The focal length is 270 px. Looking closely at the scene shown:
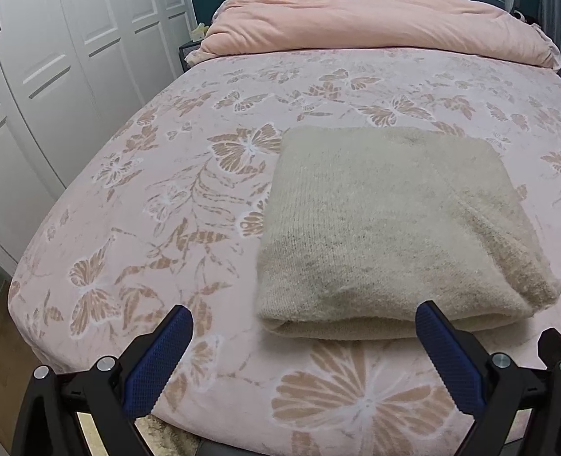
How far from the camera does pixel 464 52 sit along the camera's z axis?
75.3 cm

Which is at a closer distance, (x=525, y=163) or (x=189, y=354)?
(x=189, y=354)

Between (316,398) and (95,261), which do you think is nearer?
(316,398)

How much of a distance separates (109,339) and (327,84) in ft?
2.018

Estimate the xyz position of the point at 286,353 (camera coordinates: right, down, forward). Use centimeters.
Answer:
(0.3, 10.0, 20.3)

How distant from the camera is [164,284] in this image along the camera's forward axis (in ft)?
0.848

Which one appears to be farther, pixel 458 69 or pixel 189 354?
pixel 458 69

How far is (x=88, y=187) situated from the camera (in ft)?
1.369

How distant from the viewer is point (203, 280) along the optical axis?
25.7 cm

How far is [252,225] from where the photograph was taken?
299mm

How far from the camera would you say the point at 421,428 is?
14.6 centimetres

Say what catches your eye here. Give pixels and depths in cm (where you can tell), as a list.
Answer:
- folded beige sweater (392,229): 18.2 cm
- pink duvet (374,25): 72.4 cm
- white wardrobe (50,69)
- bed (134,212): 34.6 cm

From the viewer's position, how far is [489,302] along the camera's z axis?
14.1cm

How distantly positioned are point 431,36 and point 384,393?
1.130 m

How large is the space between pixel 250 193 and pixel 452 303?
25.5 cm

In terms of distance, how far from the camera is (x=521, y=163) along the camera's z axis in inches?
11.93

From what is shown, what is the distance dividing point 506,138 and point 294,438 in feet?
1.788

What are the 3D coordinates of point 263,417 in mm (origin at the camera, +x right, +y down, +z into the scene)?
(-16, 147, 175)
